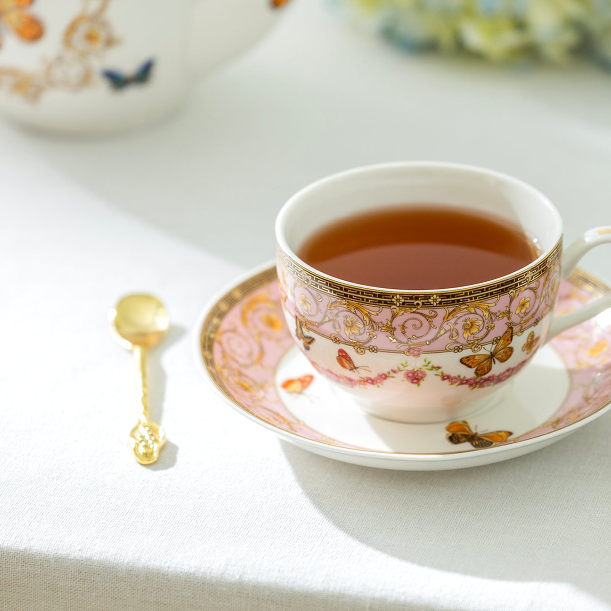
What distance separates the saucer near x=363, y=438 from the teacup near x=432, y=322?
Approximately 4.9 centimeters
